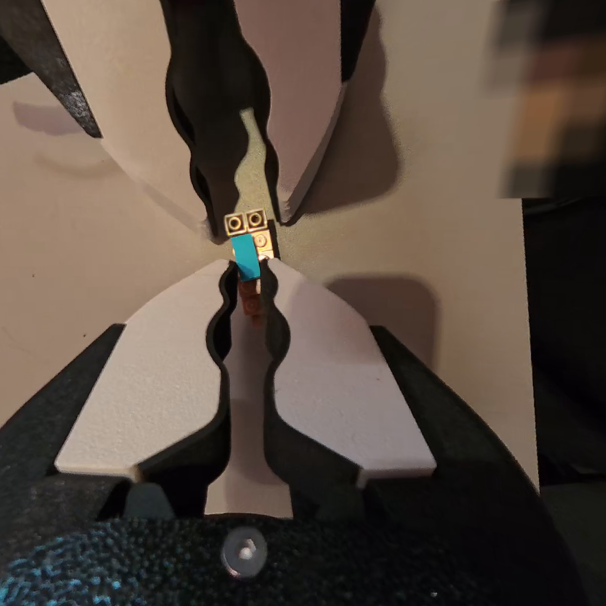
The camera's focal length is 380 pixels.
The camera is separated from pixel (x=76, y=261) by 0.159 metres.
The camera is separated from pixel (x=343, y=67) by 0.105 metres.
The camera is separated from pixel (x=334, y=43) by 0.100 metres.
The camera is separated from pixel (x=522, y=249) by 0.164 metres.
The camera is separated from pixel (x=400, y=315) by 0.166 metres.
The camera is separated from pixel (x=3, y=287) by 0.159 metres.
